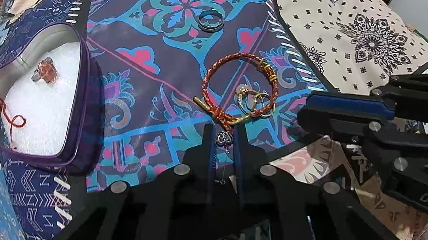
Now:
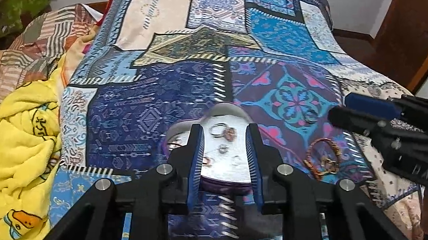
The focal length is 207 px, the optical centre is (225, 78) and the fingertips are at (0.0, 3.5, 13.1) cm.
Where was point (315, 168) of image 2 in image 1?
[224, 111]
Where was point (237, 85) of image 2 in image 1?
[97, 2]
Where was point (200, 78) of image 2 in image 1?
[56, 10]
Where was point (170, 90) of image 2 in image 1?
[19, 35]
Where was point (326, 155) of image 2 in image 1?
[247, 84]
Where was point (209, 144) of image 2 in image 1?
[28, 94]
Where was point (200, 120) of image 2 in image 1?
[19, 61]
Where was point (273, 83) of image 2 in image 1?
out of view
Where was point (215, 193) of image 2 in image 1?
[50, 172]
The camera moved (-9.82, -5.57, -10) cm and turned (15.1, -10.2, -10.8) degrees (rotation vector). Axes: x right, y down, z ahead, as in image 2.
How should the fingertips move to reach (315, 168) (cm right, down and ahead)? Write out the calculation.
Same point in image 1: (224, 111)
Lens distortion: too large to triangulate
Estimated depth ≈ 22.5 cm
Right of the camera ≈ 11.3 cm
Down from the camera ≈ 11.4 cm
Offset = (right, down, depth) − fingertips = (11.3, 11.4, 22.5) − (0.0, 3.5, 13.1) = (11.3, 7.9, 9.4) cm
Between the fingers? no
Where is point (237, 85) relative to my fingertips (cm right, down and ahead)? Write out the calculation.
Same point in image 1: (97, 2)
Lens distortion: too large to triangulate
Estimated depth ≈ 29.7 cm
Right of the camera = (x − centre x) × depth / focal length = (237 − 225) × 29.7 / 207 = 1.7 cm
Down from the camera = (y − centre y) × depth / focal length = (85 − 78) × 29.7 / 207 = 1.0 cm
Offset = (right, down, depth) − fingertips = (1.7, 1.0, 29.7) − (0.0, 3.5, 13.1) = (1.7, -2.5, 16.6) cm
Between the fingers? no
